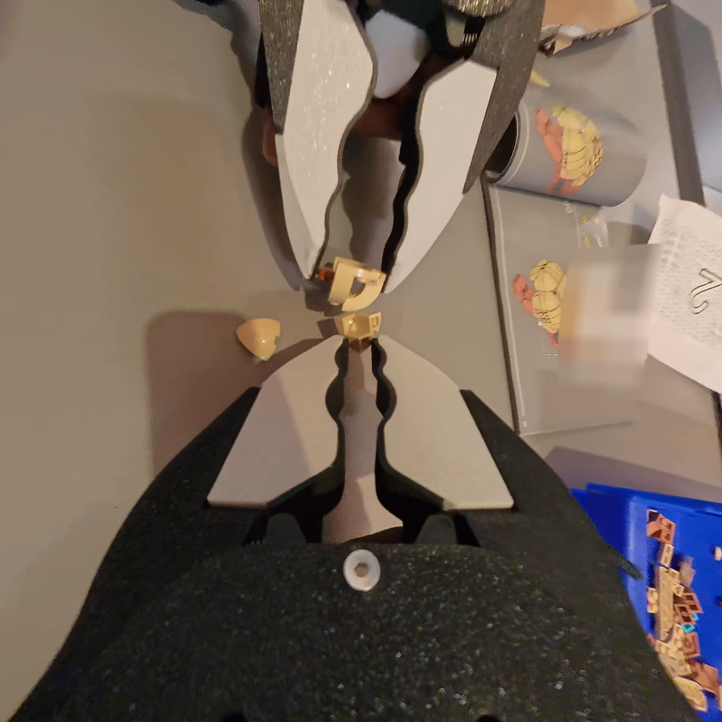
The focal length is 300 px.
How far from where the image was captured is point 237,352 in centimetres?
15.7

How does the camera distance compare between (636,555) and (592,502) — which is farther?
(592,502)

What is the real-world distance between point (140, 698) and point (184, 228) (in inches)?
6.91

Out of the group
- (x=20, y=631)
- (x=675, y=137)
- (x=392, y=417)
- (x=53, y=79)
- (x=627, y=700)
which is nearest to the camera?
(x=627, y=700)

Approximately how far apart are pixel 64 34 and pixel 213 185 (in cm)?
9.7

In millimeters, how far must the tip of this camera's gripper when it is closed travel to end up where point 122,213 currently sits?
133

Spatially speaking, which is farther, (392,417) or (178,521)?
(392,417)

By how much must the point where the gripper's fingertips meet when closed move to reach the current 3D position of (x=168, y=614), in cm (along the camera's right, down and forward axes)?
(-2.8, 4.7, -10.0)

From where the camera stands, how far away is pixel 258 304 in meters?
0.164

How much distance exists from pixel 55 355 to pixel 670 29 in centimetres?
69.5

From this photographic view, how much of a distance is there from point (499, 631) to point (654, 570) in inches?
11.61

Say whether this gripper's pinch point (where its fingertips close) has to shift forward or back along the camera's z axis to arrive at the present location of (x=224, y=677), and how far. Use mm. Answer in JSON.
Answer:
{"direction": "back", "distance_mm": 105}

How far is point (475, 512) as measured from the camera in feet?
0.206

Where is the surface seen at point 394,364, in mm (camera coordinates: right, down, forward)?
(12, 1, 107)

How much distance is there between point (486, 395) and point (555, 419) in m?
0.060

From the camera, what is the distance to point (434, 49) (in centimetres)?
11.6

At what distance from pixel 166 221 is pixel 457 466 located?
0.580ft

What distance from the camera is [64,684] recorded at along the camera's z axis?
41 mm

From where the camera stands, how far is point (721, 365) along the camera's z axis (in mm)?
278

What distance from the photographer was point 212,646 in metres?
0.041

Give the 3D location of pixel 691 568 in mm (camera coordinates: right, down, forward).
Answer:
(250, 157, 229)

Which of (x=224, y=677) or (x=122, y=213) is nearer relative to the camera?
(x=224, y=677)

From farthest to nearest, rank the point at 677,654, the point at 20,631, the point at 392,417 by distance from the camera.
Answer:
the point at 677,654 > the point at 20,631 > the point at 392,417

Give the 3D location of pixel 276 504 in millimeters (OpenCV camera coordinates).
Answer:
(-18, 30, 63)

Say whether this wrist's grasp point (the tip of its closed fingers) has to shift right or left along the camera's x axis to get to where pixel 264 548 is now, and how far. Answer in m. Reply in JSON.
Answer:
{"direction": "left", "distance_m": 0.016}

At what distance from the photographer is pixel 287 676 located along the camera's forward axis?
1.55 inches

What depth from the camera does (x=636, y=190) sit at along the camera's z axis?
0.296 metres
